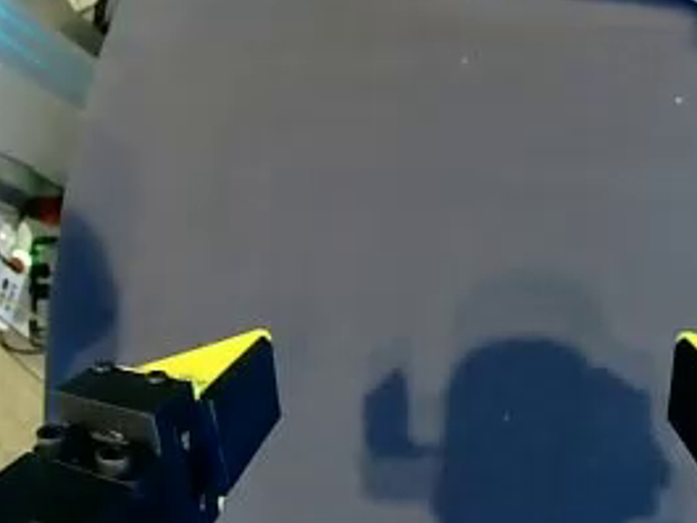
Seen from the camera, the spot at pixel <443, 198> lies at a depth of 26 centimeters.
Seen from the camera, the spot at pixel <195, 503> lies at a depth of 9 centimeters.
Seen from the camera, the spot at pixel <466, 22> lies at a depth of 26 centimeters.
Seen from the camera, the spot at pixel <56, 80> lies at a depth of 60 centimeters.
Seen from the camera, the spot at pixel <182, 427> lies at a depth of 9 centimeters.
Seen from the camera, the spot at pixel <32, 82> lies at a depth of 57 centimeters.
